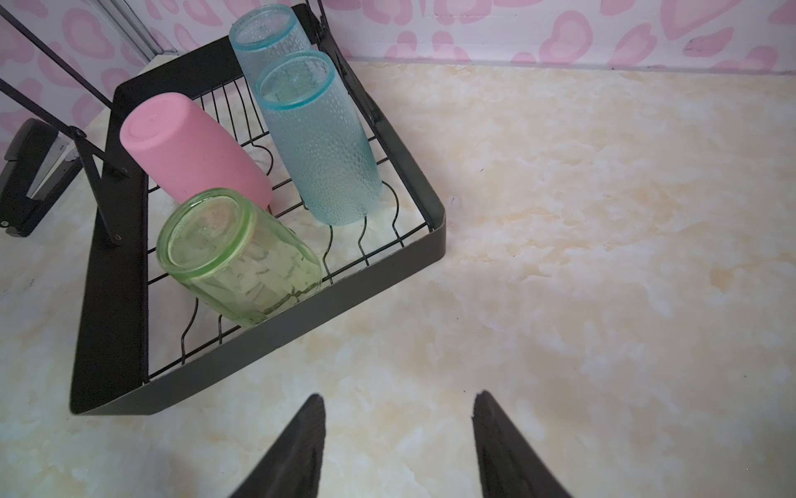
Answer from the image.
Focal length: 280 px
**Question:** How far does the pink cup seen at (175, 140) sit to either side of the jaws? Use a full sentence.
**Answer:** The left/right displacement of the pink cup relative to the tool tip is 166 millimetres left.

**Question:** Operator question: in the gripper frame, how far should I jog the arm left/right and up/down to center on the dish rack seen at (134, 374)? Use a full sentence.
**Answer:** The alignment correction needed for the dish rack seen at (134, 374) in the end effector's frame is 215 millimetres left and 102 millimetres down.

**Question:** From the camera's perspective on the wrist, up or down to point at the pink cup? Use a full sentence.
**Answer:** In the camera picture, the jaws need to travel toward the pink cup by going up.

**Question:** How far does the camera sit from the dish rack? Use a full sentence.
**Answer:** In this image, the depth of the dish rack is roughly 230 millimetres.

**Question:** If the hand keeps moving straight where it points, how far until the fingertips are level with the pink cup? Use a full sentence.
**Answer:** The pink cup lies ahead of the gripper tips, along the gripper axis, by 165 millimetres.

